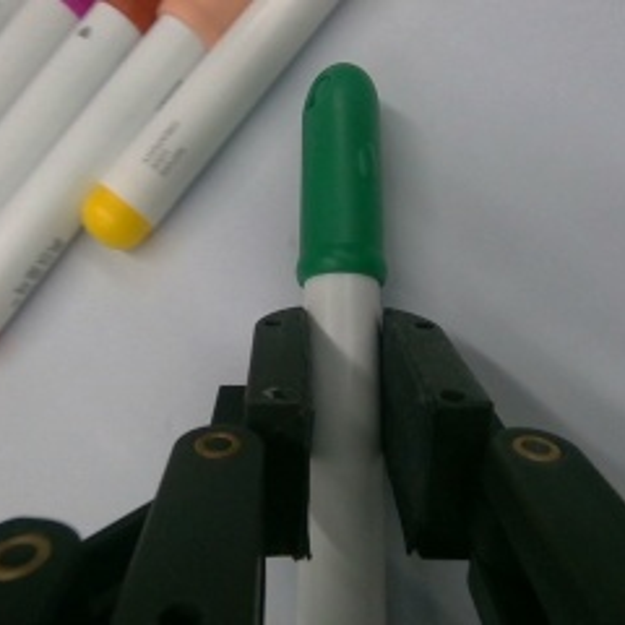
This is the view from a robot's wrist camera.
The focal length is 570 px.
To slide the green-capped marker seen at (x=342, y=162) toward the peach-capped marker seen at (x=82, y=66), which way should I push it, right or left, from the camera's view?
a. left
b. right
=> a
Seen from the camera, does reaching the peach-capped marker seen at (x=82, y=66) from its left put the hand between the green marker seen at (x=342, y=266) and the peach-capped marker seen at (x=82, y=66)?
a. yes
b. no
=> b
